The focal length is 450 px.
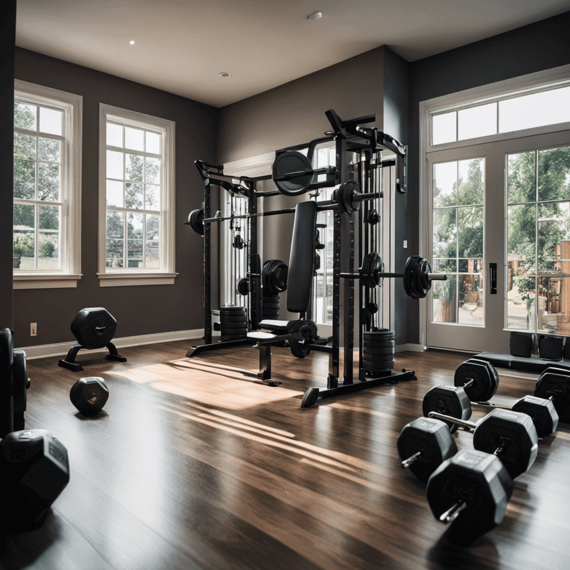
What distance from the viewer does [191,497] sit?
1.76 metres

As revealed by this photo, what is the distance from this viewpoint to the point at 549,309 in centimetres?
423

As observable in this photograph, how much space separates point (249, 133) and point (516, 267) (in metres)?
3.74

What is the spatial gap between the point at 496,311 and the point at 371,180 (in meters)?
1.91

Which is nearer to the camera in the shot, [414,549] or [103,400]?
[414,549]

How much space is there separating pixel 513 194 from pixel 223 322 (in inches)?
132

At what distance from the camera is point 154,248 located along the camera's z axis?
586 cm

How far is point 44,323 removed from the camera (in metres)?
4.80

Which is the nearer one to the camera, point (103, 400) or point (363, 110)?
point (103, 400)

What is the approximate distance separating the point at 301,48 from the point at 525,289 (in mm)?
3329

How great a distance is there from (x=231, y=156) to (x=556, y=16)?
3980 millimetres

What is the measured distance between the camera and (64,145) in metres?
4.98

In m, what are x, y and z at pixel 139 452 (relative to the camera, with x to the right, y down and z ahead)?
(-0.71, 0.82, 2.22)

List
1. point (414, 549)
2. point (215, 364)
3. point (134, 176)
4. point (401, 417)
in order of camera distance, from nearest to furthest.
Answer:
1. point (414, 549)
2. point (401, 417)
3. point (215, 364)
4. point (134, 176)

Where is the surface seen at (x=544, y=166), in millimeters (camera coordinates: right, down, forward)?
(2421, -1103, 4230)

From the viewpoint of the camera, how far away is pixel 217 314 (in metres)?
5.39

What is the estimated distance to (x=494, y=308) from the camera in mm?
4535

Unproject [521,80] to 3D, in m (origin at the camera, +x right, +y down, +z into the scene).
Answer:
(2.24, -1.93, 4.29)

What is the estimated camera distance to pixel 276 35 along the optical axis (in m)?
4.48

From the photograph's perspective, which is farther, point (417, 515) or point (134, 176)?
point (134, 176)

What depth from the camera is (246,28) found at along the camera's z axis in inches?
171

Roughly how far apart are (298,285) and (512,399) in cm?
170

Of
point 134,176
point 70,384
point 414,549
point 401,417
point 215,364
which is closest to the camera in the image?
point 414,549
